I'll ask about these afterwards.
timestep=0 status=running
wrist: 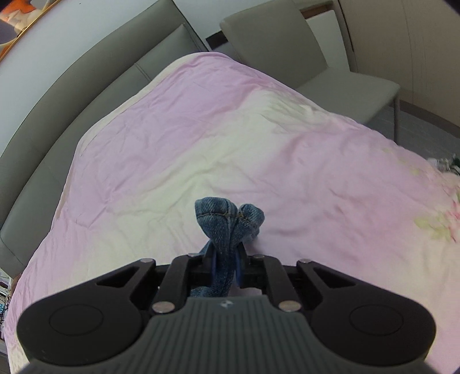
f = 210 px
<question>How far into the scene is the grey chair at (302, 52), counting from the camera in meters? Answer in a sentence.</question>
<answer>I'd estimate 0.767 meters.</answer>
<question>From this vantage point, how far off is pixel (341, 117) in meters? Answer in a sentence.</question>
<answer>The depth is 0.430 meters.</answer>
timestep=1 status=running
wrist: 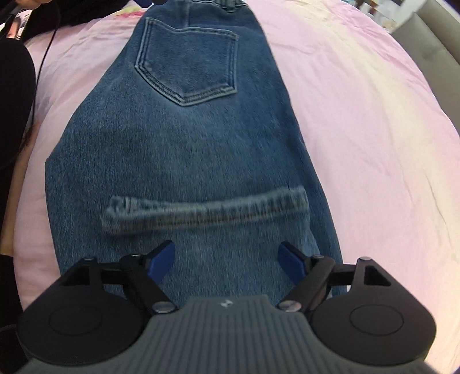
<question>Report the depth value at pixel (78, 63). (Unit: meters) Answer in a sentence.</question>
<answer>It's roughly 0.209 meters from the lens.</answer>
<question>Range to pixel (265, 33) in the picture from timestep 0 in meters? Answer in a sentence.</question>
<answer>Its depth is about 0.684 meters.</answer>
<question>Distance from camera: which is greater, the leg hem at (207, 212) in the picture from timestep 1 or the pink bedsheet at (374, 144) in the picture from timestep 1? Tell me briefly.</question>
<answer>Probably the pink bedsheet.</answer>
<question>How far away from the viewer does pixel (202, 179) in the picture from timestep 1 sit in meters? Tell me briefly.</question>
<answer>0.151 meters.</answer>
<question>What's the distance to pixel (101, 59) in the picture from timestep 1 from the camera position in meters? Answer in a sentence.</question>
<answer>It's 0.218 meters away.</answer>
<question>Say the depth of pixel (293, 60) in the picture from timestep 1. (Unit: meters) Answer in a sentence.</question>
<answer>I'd say 0.255 meters.</answer>
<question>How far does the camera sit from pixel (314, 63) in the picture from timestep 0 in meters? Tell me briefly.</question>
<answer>0.811 meters or so.</answer>
